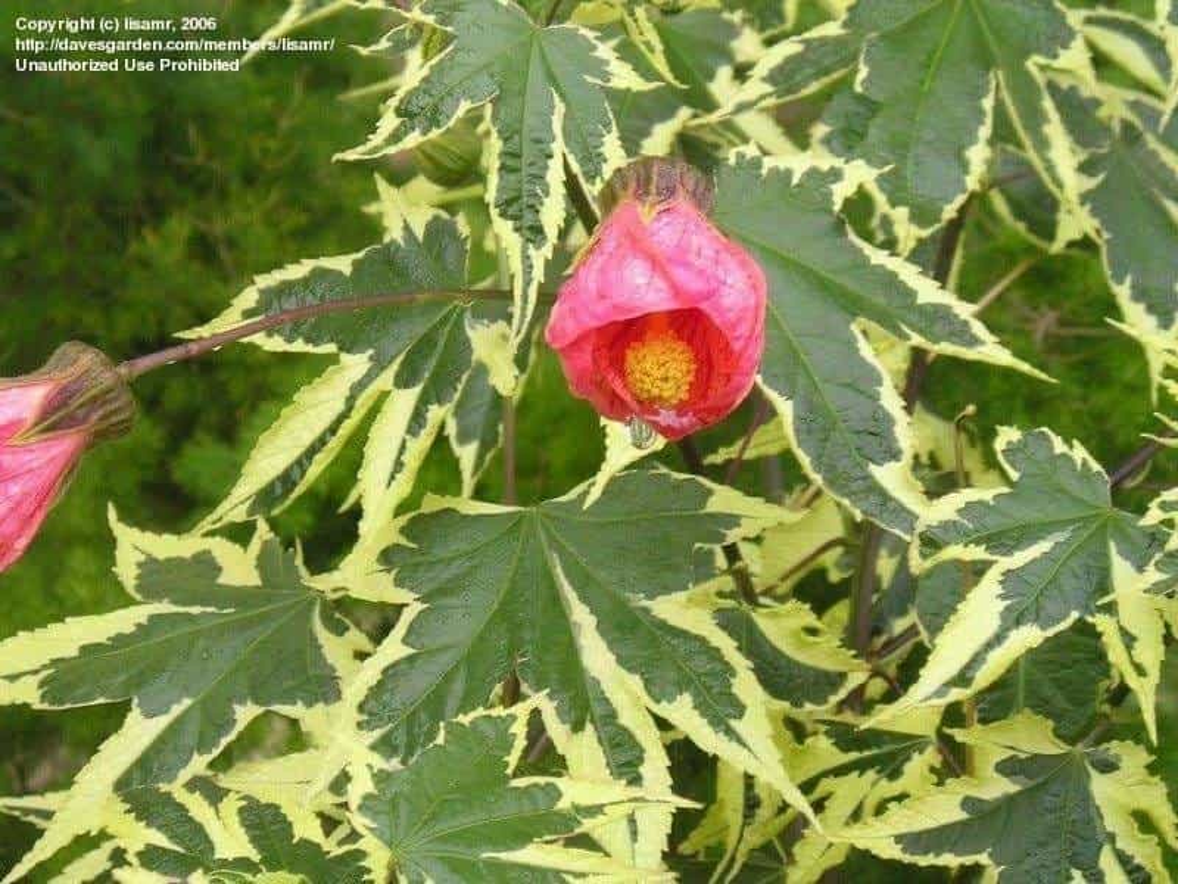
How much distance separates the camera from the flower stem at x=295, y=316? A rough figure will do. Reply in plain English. The distance between the lens and the flower stem at x=295, y=316 is 13 inches.
